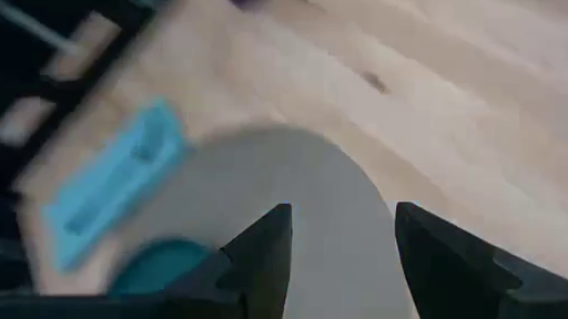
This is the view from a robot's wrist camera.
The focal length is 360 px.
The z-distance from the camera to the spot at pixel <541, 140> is 280 mm.
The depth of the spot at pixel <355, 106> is 379 mm.
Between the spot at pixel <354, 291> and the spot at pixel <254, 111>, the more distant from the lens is the spot at pixel <254, 111>.
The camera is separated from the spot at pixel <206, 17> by 577 mm.
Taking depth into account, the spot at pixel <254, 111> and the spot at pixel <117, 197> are 233 mm apart.
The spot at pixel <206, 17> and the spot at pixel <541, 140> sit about 494 mm from each other.
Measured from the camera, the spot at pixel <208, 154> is 464 mm away.
